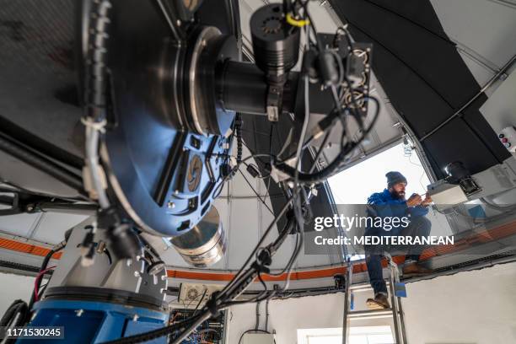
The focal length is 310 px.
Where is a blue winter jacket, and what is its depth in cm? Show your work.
Location: (392, 208)
Endpoints: (368, 204), (427, 213)
Size in the image = √((427 - 368)² + (213 - 204)²) = 60 px
True size ≈ 57.3 cm
Depth = focal length · true size / size in the image = 310 · 57.3 / 60 = 296.1 cm
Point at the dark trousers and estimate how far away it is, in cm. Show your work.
Location: (410, 251)
Endpoints: (369, 281), (427, 219)
Size in the image = √((427 - 369)² + (281 - 219)²) = 85 px
True size ≈ 79.3 cm
Depth = focal length · true size / size in the image = 310 · 79.3 / 85 = 289.2 cm
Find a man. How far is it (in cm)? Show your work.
Location: (414, 228)
Endpoints: (382, 308), (404, 176)
Size in the image = √((404 - 382)² + (308 - 176)²) = 134 px
True size ≈ 128.4 cm
Depth = focal length · true size / size in the image = 310 · 128.4 / 134 = 297.0 cm
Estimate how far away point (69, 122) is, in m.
1.082
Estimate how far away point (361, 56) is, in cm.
107.1
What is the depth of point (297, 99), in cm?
111.1
